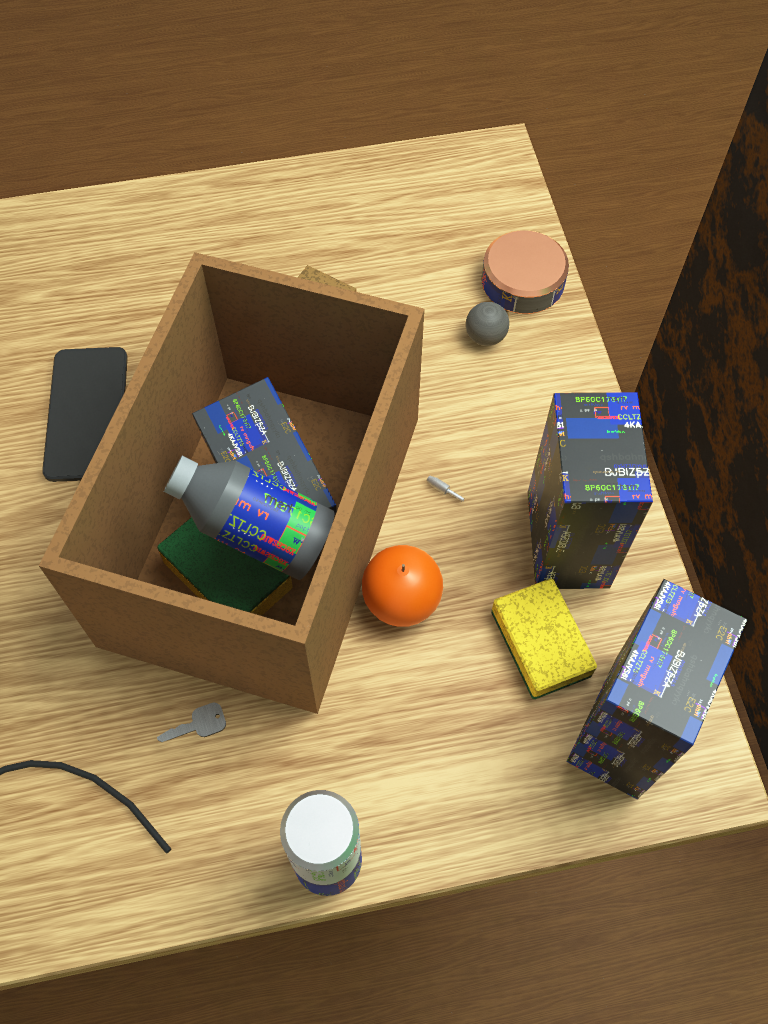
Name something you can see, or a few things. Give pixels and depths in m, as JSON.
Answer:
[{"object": "ball", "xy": [487, 323], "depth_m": 1.013}, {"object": "plug", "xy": [442, 487], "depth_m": 0.965}]

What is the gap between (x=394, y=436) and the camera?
0.88m

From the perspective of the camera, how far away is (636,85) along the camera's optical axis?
2.15m

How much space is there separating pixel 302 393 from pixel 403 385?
0.18 m

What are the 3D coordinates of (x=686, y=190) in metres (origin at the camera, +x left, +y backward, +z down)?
(-0.580, -2.026, -0.616)

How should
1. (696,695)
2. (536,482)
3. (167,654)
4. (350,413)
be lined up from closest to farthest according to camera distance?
1. (696,695)
2. (167,654)
3. (536,482)
4. (350,413)

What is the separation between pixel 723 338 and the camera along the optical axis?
141.7 centimetres

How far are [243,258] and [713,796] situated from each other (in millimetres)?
687

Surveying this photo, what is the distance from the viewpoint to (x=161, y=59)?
7.167 ft

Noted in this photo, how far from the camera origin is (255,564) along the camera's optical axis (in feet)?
2.95

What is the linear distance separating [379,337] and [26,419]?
361 millimetres

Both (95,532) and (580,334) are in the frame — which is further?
(580,334)

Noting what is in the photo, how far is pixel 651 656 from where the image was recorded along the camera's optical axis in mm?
722

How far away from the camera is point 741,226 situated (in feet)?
4.30

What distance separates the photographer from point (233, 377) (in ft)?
3.35

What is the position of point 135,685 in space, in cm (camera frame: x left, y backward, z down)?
(20.9, -88.8, 14.6)

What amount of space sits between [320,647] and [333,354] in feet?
0.91

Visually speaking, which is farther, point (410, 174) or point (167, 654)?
point (410, 174)
